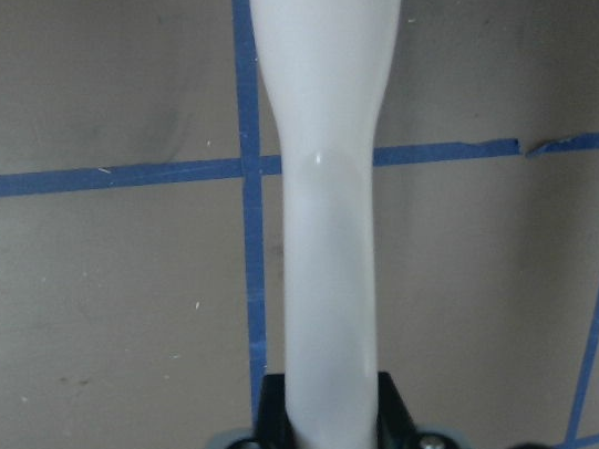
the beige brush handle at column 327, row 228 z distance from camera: 12.9 centimeters
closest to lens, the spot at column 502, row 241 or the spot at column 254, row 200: The spot at column 254, row 200
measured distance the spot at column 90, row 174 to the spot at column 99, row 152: 1.1 centimeters
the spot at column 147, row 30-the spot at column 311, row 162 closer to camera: The spot at column 311, row 162
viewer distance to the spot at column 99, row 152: 22.8 centimeters
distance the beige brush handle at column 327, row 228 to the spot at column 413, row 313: 19.7 centimeters
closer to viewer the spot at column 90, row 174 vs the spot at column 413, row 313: The spot at column 90, row 174
